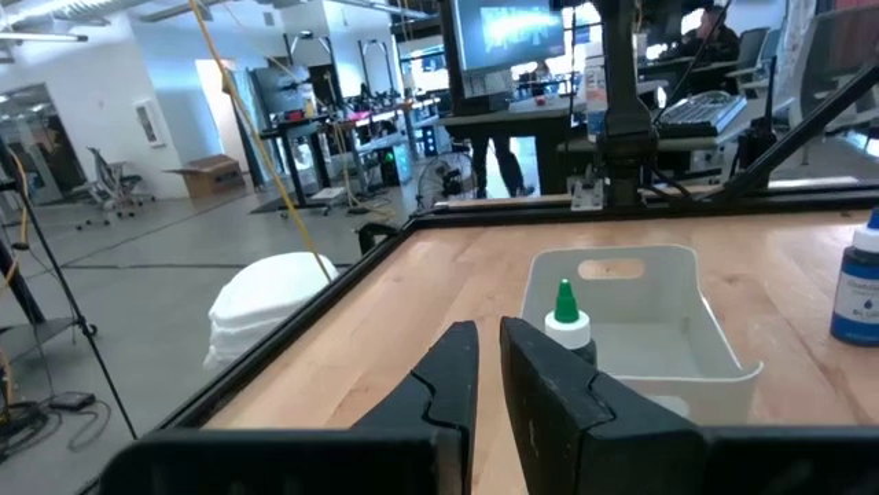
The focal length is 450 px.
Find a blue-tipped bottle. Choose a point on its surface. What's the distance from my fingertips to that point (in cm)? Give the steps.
Where the fingertips would meet: at (484, 330), depth ≈ 11.0 cm
Blue-tipped bottle: at (856, 307), depth ≈ 34.8 cm
Forward = object depth − fingertip depth = 34.8 − 11.0 = 23.8 cm
Right of the fingertips ≈ 31.6 cm
Down from the fingertips ≈ 2.4 cm
Total distance = √(forward² + right² + down²) = √(23.8² + 31.6² + 2.4²) = 39.6 cm
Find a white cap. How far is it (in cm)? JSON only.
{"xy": [572, 334], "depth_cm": 26.8}
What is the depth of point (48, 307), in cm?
312.1
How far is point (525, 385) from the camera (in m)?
0.084
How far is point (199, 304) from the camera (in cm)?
287.8
